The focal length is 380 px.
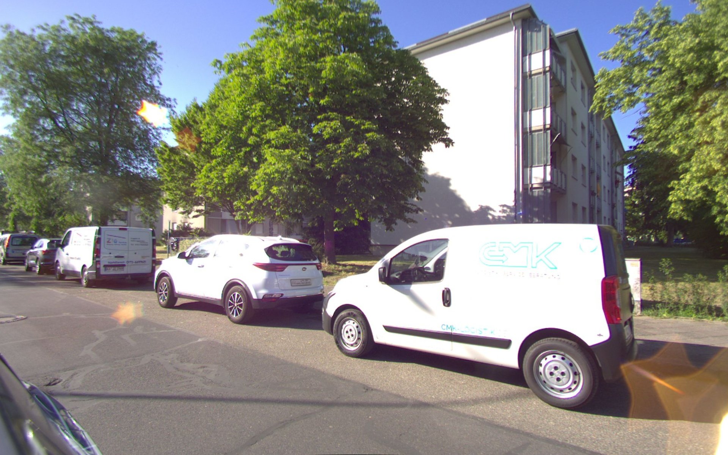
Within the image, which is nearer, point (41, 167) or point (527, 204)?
point (527, 204)

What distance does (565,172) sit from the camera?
20212 mm

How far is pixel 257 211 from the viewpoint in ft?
44.3

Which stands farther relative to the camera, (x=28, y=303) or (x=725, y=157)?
(x=725, y=157)

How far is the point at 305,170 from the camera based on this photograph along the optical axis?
491 inches

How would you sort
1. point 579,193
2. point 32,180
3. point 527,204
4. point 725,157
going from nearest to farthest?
point 725,157, point 527,204, point 579,193, point 32,180

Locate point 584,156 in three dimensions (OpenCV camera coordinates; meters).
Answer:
(14.80, -4.41, 24.77)

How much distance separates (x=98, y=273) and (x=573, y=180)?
22.9 metres

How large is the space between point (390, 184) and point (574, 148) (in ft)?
45.6

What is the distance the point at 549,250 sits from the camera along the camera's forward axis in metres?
3.60

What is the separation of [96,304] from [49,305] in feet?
3.28

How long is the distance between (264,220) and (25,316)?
9.02m

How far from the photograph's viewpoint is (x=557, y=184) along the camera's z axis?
18.4m

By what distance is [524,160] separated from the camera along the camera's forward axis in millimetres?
18421

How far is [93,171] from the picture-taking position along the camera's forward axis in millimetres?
31779

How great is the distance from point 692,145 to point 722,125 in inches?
60.6

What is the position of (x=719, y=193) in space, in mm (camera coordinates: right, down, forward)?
(9909, -860, 10385)

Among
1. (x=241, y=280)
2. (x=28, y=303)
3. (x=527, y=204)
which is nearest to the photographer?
(x=241, y=280)

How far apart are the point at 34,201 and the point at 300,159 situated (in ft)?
115

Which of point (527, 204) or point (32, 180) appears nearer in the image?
point (527, 204)

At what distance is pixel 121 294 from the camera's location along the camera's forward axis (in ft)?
37.1

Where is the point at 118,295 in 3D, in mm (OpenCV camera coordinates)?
(-6843, 1932, 10800)

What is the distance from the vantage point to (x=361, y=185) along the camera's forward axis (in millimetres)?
12319
